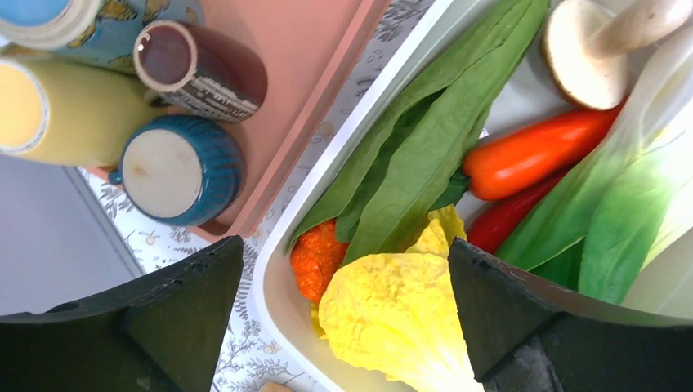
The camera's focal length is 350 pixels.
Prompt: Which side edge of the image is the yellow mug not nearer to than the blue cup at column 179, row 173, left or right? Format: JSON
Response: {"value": "right"}

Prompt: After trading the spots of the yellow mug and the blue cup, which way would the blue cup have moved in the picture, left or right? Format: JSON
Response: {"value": "left"}

